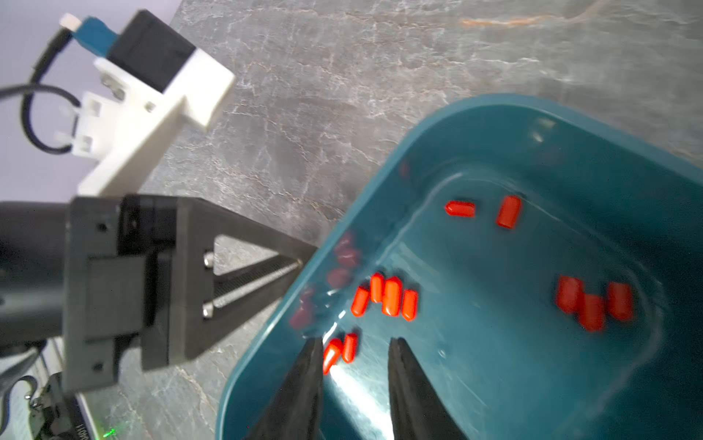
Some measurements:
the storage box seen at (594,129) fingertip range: 5 in
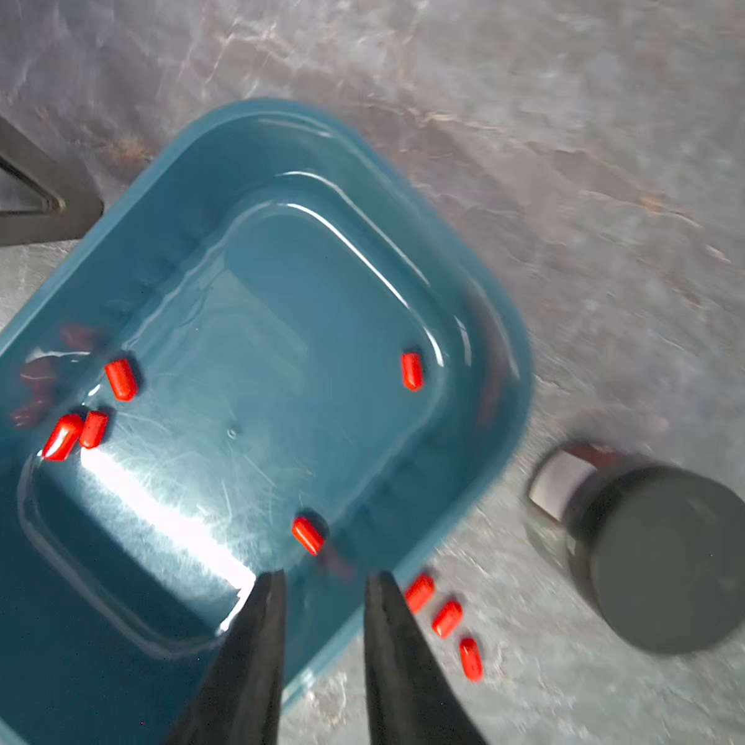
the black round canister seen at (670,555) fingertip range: 6 in
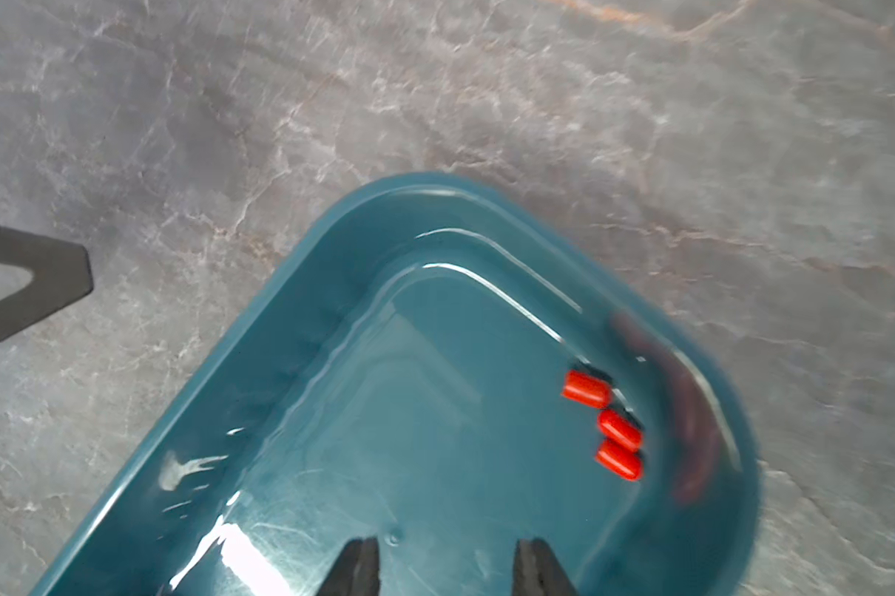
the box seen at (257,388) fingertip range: 5 in
